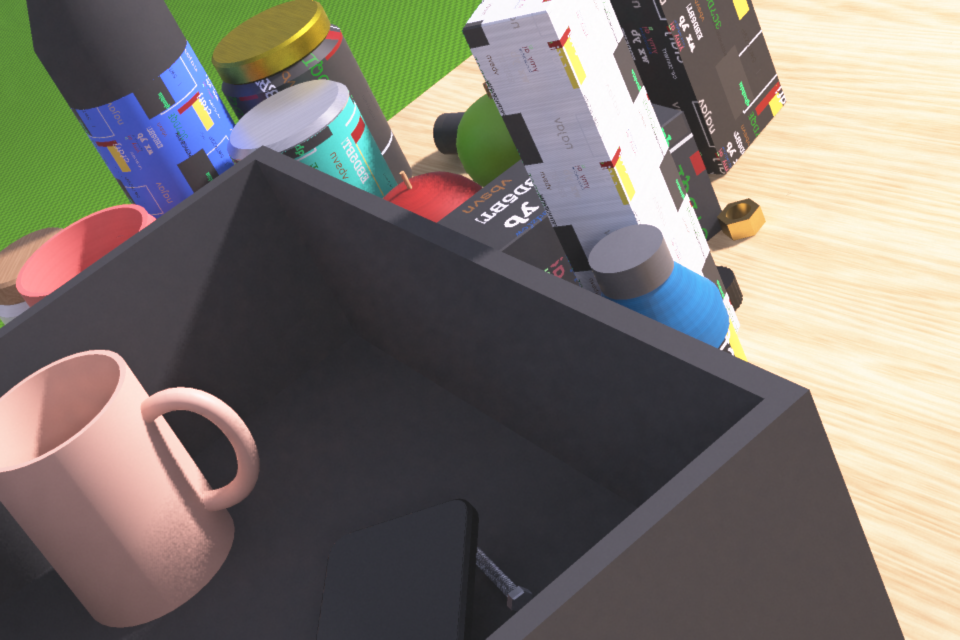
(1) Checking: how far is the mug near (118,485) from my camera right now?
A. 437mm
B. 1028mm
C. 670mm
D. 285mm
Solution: C
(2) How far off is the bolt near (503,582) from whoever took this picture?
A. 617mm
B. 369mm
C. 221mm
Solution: A
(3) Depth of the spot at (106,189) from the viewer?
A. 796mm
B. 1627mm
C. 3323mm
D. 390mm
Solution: C
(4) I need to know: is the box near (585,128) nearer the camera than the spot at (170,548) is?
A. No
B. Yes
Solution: B
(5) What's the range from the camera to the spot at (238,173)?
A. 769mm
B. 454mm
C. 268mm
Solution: A
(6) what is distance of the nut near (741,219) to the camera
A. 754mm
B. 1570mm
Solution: A
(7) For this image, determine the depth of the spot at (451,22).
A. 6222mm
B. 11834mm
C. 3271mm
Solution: C
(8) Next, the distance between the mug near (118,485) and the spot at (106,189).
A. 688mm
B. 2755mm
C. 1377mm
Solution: B
